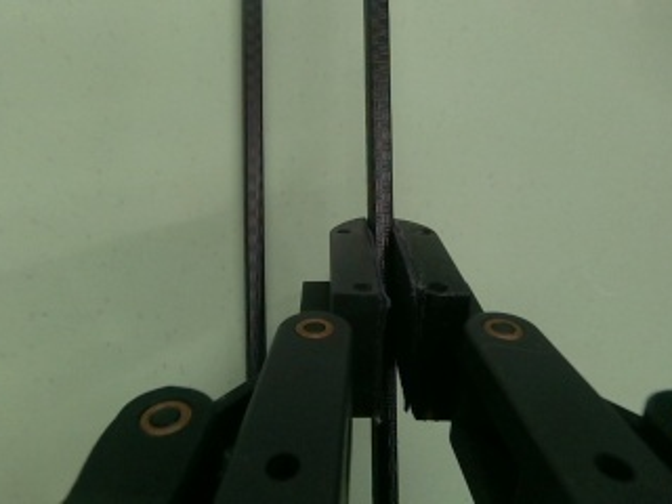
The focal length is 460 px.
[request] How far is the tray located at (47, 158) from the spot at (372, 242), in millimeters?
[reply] Between the tray located at (47, 158) and the spot at (372, 242), the distance is 81 millimeters.
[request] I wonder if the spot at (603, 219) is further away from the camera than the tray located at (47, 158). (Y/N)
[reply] Y
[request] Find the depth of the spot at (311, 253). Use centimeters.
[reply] The camera is separated from the spot at (311, 253) by 13 centimeters.
